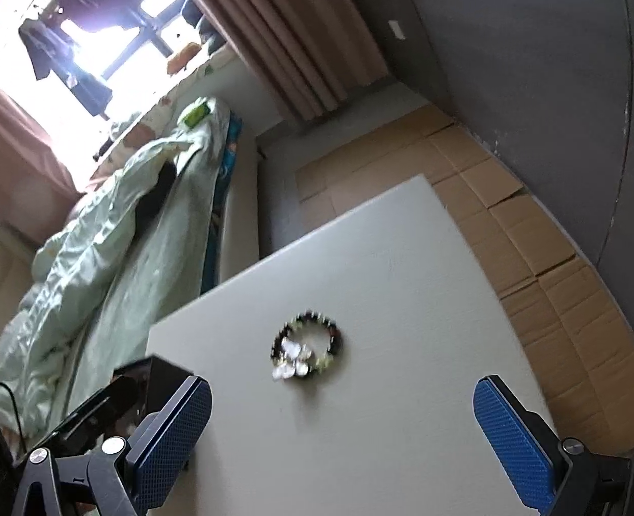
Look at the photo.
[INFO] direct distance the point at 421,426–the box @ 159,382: 25.1 cm
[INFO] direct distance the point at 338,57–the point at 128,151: 126.0 cm
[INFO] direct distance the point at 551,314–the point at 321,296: 53.2 cm
